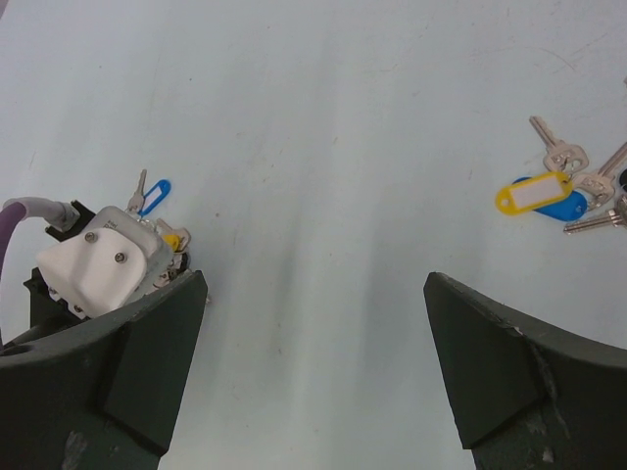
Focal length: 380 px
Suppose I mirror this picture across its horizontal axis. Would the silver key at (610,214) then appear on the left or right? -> right
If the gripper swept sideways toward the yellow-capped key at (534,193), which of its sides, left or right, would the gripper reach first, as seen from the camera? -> left
